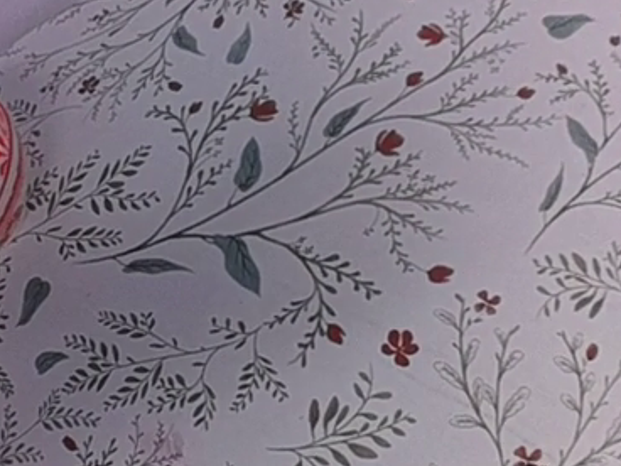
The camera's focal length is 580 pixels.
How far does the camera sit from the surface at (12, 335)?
30.5 cm.
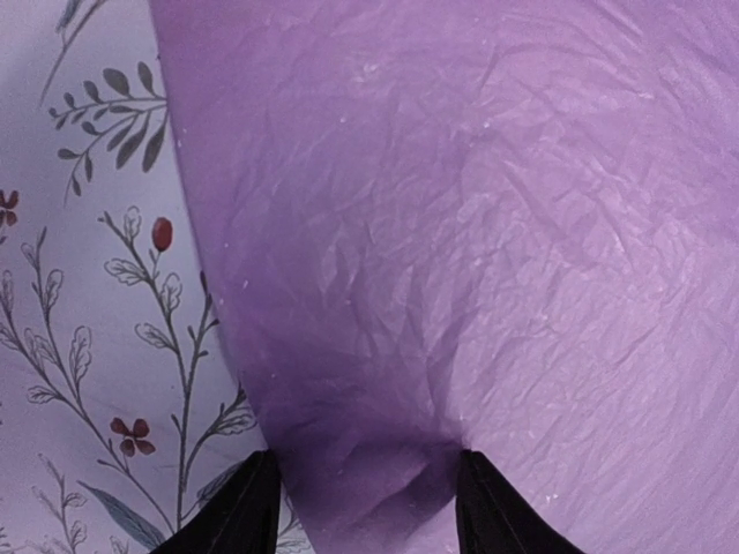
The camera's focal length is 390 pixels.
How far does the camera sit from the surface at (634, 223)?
9.6 cm.
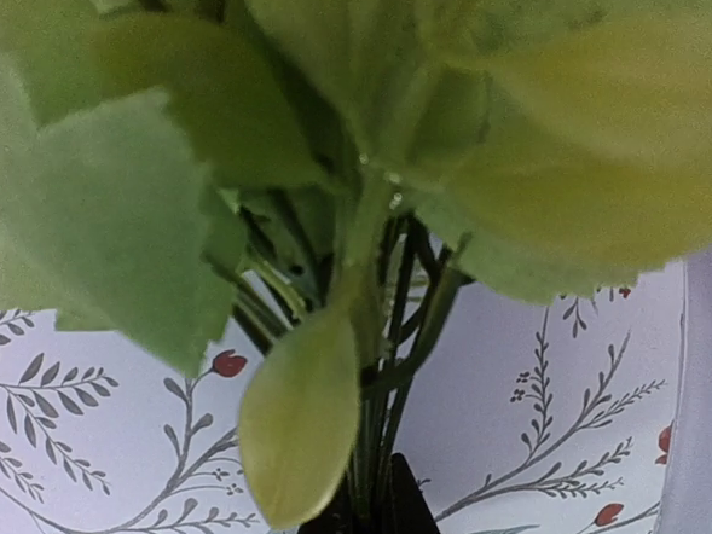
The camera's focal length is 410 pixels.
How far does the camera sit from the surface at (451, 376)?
10.2 cm.
